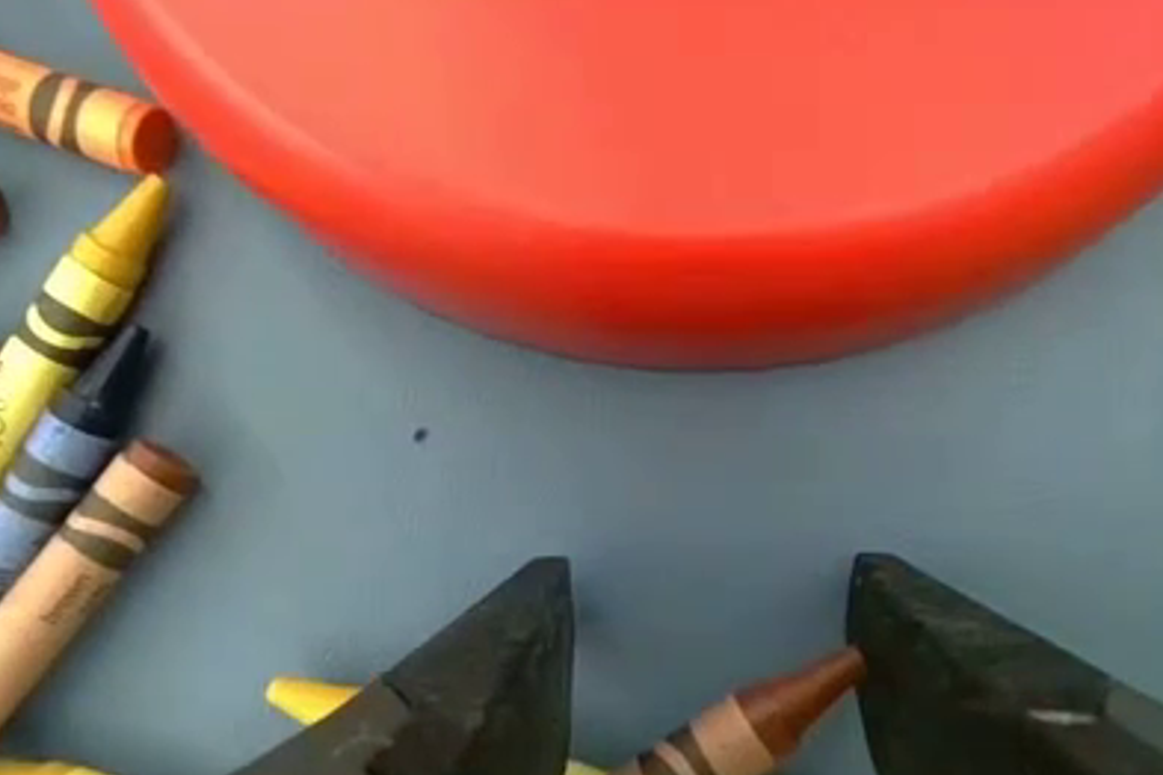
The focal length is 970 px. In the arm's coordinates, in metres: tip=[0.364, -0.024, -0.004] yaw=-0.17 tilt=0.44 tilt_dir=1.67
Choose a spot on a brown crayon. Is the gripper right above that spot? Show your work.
Brown crayon: at (738, 740)
Spot straight below the gripper: (726, 610)
Error right in the image ~ 0.001 m
Error up in the image ~ -0.013 m
Image right, in the arm's axes = (cos(yaw), sin(yaw)) = (cos(-0.17), sin(-0.17)) = (0.986, -0.169)
Image up, in the arm's axes = (-sin(yaw), cos(yaw)) = (0.169, 0.986)
Move = error right * image right + error up * image up = 0.001 * (0.986, -0.169) + (-0.013) * (0.169, 0.986) = (-0.001, -0.013) m
New position = tip + move = (0.364, -0.024) + (-0.001, -0.013) = (0.363, -0.037) m
Distance to move = sqrt((-0.001)**2 + (-0.013)**2) = 0.013 m
Lined up (within 0.02 m)? 0.013 < 0.02, so yes
